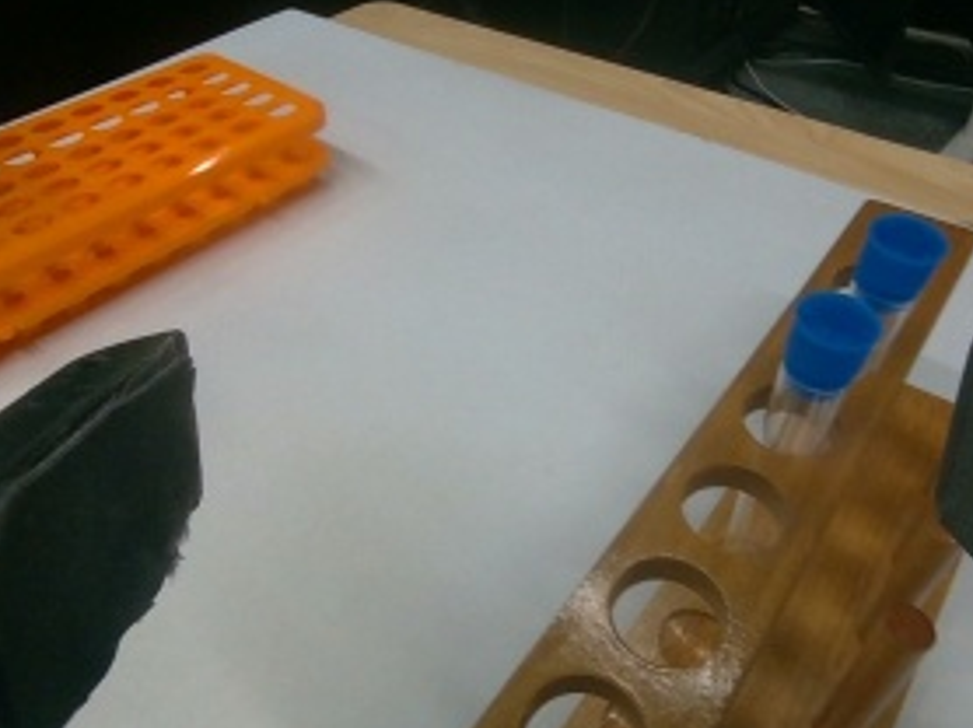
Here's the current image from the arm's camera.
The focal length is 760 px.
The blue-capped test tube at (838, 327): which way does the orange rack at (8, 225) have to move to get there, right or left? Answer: right
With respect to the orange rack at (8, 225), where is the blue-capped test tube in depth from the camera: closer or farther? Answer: closer
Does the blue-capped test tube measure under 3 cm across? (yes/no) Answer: yes
